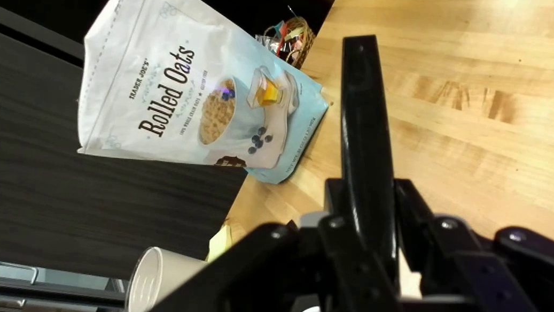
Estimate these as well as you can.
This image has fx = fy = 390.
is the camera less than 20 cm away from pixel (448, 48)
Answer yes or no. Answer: no
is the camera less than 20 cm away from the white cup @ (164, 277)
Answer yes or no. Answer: no
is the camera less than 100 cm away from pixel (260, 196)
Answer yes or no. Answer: yes
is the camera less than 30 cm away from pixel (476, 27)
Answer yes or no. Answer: no
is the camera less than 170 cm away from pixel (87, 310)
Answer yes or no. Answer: no
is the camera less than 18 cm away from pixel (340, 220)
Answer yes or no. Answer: yes
